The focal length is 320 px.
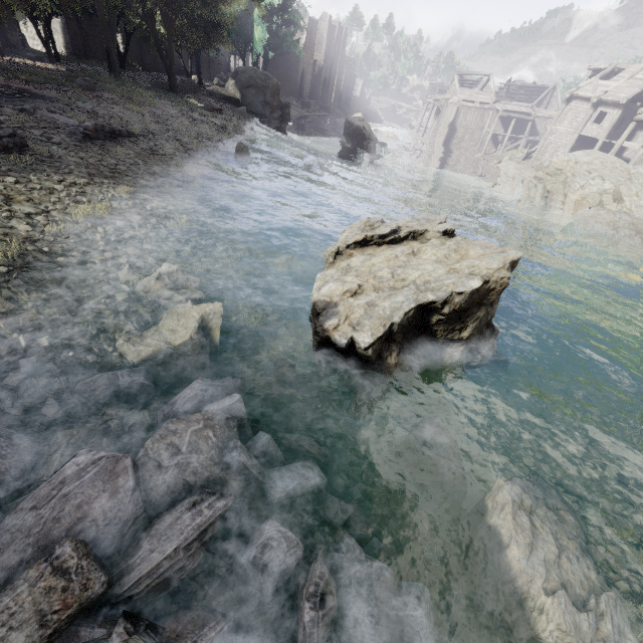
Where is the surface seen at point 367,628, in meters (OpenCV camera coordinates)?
(0.39, 2.61, 2.73)

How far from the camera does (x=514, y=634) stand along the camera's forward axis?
297cm

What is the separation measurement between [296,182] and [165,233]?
8.97 metres

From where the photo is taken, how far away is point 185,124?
14.8 m

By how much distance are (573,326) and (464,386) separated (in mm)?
5203

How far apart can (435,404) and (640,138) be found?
142 ft

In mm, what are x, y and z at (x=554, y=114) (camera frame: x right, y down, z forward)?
(31605, -28192, 43688)

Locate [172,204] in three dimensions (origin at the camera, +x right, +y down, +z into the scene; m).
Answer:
(-3.72, -2.92, 8.01)

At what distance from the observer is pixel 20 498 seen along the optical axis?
2.71m

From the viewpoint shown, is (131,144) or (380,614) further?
(131,144)

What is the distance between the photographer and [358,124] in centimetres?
2827

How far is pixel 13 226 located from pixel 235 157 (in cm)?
983

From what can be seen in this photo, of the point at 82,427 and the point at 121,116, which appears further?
the point at 121,116

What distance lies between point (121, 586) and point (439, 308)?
4.15 m

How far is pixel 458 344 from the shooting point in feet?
16.2

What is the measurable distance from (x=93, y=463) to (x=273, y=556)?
1713 mm

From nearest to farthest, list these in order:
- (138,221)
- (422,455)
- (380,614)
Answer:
(380,614)
(422,455)
(138,221)

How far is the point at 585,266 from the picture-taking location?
46.9 ft

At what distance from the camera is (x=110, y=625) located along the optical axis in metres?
2.13

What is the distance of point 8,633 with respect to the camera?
6.24 ft

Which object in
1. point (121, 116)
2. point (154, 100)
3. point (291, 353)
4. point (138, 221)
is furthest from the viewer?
point (154, 100)

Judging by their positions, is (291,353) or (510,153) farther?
(510,153)

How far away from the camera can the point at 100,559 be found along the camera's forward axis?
246cm
